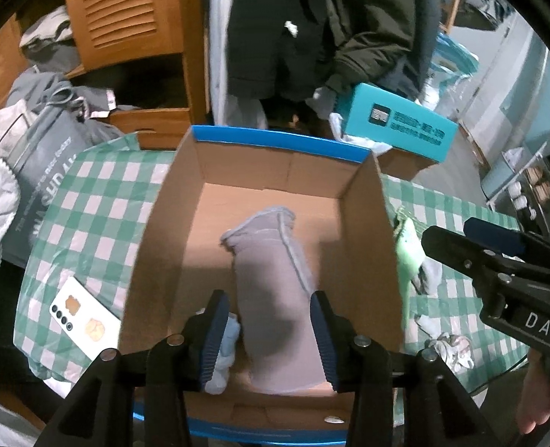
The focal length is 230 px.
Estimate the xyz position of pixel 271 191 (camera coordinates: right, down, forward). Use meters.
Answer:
(-0.005, -0.049, 0.349)

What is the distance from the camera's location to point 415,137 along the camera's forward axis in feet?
1.657

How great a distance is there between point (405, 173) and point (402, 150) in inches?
5.45

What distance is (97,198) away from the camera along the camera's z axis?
12.39 inches

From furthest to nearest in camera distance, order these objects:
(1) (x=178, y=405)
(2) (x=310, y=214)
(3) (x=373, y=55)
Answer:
1. (3) (x=373, y=55)
2. (2) (x=310, y=214)
3. (1) (x=178, y=405)

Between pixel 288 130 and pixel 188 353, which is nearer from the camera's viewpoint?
pixel 188 353

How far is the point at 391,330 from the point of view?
0.168m

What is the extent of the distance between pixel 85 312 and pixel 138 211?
0.575ft

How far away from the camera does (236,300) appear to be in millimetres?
267

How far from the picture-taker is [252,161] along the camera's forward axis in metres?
0.298

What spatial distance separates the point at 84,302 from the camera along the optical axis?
231 mm

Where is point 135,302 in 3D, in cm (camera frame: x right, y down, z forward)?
(-12.0, 6.7, 16.8)

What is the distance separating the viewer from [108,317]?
0.232 m

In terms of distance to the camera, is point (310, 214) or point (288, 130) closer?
point (310, 214)

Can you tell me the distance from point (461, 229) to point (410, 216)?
16.3 cm

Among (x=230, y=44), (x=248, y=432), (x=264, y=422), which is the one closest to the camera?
(x=248, y=432)

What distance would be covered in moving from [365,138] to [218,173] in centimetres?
38.4

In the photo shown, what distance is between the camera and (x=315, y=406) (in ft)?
0.687

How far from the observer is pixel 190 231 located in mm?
305

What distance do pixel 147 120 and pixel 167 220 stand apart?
0.669 meters

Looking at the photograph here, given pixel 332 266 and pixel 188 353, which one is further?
pixel 332 266

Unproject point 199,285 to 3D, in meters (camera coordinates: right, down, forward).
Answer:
(-0.094, 0.076, 0.271)

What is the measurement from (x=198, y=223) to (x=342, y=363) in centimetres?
28.2
